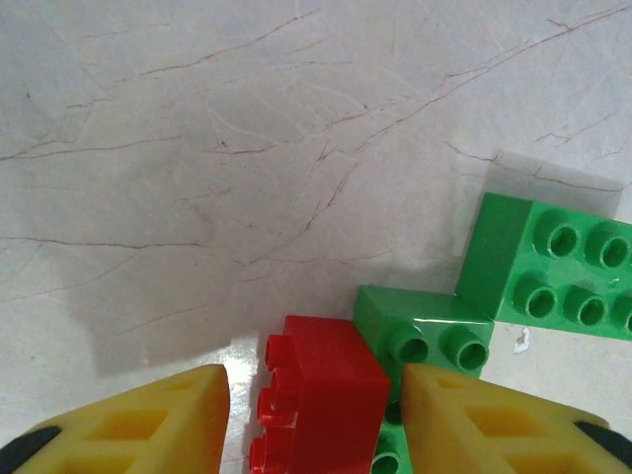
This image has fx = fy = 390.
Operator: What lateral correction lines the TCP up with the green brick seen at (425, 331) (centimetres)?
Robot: 2.8 centimetres right
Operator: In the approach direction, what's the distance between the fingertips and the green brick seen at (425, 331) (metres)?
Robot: approx. 0.008 metres
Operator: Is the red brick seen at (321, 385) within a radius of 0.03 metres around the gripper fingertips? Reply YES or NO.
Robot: YES
